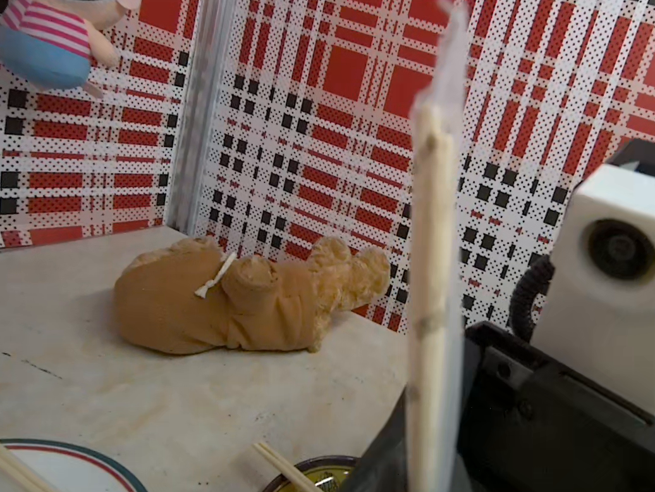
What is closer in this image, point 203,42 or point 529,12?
point 529,12

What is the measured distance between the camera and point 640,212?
3.94 inches

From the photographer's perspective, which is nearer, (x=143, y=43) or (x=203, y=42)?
(x=143, y=43)

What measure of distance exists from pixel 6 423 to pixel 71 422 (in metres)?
0.040

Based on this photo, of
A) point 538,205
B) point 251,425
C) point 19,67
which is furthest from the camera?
point 538,205

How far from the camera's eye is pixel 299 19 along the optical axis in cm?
74.2

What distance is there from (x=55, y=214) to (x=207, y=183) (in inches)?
9.45

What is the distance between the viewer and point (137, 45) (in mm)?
723

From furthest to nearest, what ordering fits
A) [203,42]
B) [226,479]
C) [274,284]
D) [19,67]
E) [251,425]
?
[203,42], [19,67], [274,284], [251,425], [226,479]

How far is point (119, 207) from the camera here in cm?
80.1

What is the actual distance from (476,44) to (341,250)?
358mm

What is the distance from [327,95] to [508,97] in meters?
0.303

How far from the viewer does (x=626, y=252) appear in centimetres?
10.7

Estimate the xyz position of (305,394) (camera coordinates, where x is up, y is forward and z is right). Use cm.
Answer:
(-15.1, 48.5, -1.9)

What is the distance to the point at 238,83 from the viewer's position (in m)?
0.816

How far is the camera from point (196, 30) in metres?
0.794

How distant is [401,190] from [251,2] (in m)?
0.403

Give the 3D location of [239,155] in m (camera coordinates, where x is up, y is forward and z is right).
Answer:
(0.158, 0.840, -0.153)

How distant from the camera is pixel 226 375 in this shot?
0.489m

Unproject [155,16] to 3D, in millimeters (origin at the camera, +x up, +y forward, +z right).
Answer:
(333, 726, -255)

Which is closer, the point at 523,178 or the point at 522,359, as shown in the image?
the point at 522,359

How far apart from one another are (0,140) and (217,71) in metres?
0.327

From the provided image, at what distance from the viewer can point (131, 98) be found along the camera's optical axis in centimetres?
75.1
